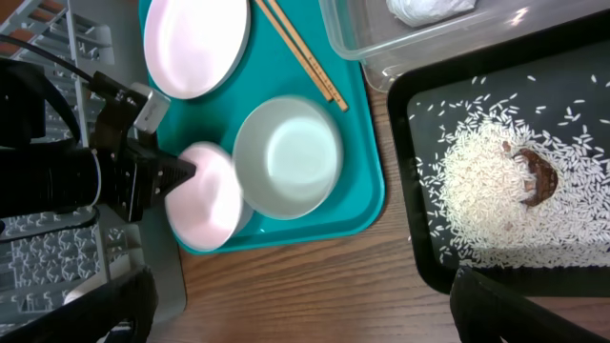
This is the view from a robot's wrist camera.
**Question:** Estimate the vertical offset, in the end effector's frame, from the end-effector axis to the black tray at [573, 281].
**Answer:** down 10.3 cm

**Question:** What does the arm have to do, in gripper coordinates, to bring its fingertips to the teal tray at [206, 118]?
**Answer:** left 13.2 cm; down 3.9 cm; forward 33.6 cm

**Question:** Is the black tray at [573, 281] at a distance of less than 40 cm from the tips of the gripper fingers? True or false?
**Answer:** true

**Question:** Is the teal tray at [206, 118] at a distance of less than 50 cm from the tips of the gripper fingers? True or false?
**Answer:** true

